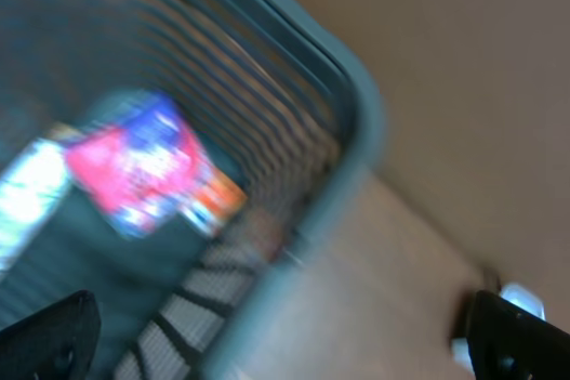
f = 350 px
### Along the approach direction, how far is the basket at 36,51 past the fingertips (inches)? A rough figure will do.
11 inches.

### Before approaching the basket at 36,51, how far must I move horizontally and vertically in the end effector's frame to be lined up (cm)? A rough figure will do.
Left: 22 centimeters, then up: 4 centimeters.

